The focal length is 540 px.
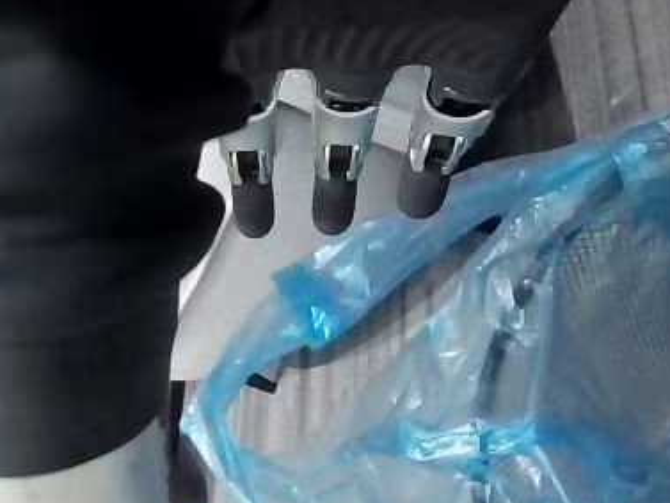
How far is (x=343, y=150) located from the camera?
5.91 inches

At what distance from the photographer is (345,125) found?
0.453ft

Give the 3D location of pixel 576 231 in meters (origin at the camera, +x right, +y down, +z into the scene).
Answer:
(0.080, -0.006, 0.190)

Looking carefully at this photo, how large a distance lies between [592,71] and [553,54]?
2.38 inches

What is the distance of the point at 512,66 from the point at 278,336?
139 mm

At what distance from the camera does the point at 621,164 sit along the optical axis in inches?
6.87

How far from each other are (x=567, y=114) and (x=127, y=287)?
22.66 inches

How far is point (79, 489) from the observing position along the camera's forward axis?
2.07 inches

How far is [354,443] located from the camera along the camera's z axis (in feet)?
0.65

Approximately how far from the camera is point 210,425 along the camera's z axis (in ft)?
0.61

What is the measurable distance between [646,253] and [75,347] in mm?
214

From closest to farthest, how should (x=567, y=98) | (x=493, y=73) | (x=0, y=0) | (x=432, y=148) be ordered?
(x=0, y=0) < (x=493, y=73) < (x=432, y=148) < (x=567, y=98)

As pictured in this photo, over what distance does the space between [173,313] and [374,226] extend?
14.8cm

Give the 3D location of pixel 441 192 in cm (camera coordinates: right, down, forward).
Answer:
(3.0, -1.6, 16.0)

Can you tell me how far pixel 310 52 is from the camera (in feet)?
0.24

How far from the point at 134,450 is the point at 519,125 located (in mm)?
608

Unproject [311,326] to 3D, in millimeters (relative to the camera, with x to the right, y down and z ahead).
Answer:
(-9, 29, 206)

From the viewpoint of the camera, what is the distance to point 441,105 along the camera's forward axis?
0.12 m

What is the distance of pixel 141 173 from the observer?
0.161 ft

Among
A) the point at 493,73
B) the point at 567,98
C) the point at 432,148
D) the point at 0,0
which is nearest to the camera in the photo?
the point at 0,0

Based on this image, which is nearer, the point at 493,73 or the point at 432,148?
the point at 493,73

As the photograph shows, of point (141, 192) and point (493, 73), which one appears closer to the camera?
point (141, 192)

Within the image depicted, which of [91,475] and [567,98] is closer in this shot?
[91,475]
